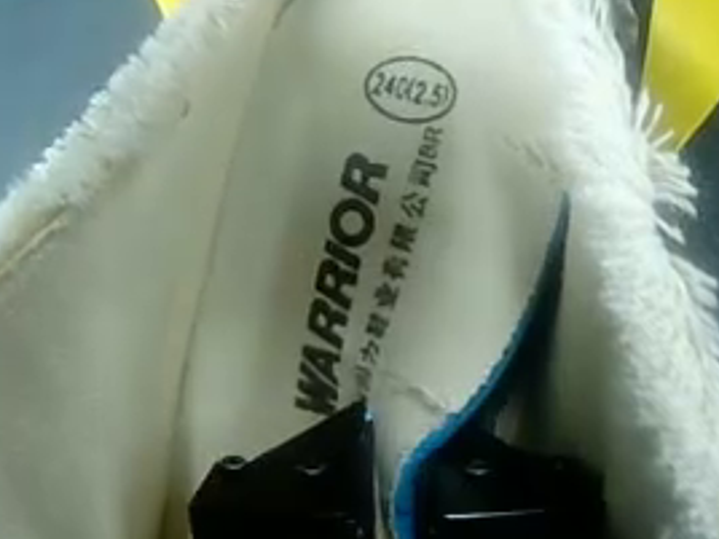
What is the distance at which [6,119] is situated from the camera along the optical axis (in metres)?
0.22

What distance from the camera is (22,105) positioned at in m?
0.21

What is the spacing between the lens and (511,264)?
8.8 centimetres

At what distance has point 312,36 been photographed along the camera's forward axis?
0.09m

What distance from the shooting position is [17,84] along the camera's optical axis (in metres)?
0.21

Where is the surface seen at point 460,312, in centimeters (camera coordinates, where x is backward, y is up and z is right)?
(-9.1, -0.7, 1.6)

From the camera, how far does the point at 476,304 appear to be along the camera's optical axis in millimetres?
90

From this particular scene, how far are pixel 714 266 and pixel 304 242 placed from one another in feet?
0.25

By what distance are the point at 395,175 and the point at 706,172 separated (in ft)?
0.20

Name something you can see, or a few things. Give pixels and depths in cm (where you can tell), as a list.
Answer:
- shoe [54, 382]
- printed insole [320, 164]: 9.4 cm

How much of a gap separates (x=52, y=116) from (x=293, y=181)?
0.16 m

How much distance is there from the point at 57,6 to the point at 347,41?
0.589 ft

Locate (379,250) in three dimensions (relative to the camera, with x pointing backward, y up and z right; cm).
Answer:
(-9.4, 0.3, 0.3)

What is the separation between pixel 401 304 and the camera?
9.3cm

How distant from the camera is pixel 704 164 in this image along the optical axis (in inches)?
3.68
